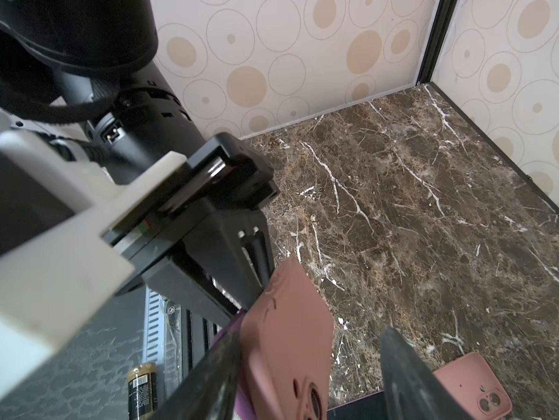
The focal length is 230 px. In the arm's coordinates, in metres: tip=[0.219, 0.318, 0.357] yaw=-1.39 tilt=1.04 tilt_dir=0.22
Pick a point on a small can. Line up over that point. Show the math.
Small can: at (140, 385)
Going straight down, the gripper lands at: (317, 353)
Error right in the picture: about -0.282 m
Error up in the picture: about -0.026 m
Picture right, in the arm's axes = (cos(yaw), sin(yaw)) = (cos(-1.39), sin(-1.39)) = (0.180, -0.984)
Picture up, in the arm's axes = (-sin(yaw), cos(yaw)) = (0.984, 0.180)
Move = error right * picture right + error up * picture up = -0.282 * (0.180, -0.984) + (-0.026) * (0.984, 0.180) = (-0.076, 0.273) m
New position = tip + move = (0.219, 0.318) + (-0.076, 0.273) = (0.143, 0.591) m
Length of the move = sqrt((-0.076)^2 + 0.273^2) = 0.283 m
Lined up before the move (within 0.02 m)? 0.283 >= 0.02, so no
